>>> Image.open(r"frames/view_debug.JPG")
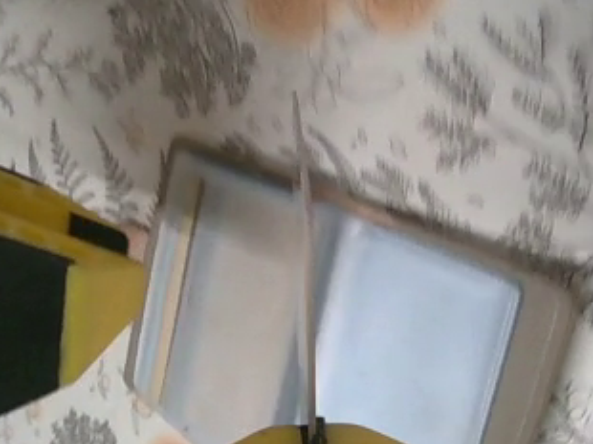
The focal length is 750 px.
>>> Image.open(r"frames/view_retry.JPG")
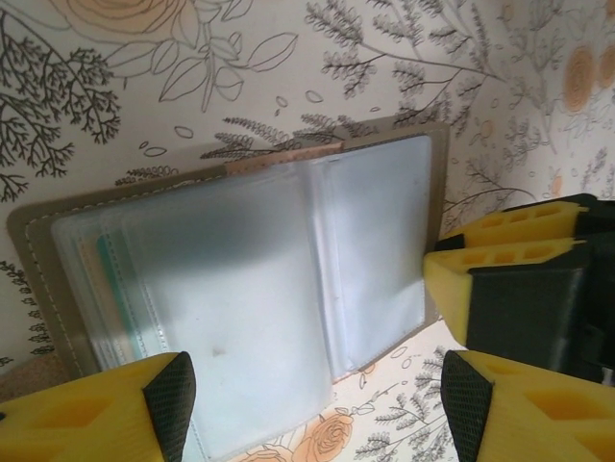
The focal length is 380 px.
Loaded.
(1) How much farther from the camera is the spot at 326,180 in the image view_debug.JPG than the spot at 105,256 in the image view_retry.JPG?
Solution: 13.6 cm.
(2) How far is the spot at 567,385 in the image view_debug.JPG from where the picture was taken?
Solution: 19.7 cm.
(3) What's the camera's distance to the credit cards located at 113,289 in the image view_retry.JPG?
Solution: 10.7 cm.
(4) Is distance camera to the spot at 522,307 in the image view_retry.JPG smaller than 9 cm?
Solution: No.
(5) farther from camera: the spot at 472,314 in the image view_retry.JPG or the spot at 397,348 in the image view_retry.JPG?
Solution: The spot at 397,348 in the image view_retry.JPG.
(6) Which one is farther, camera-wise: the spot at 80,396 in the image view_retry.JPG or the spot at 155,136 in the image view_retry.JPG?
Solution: The spot at 155,136 in the image view_retry.JPG.
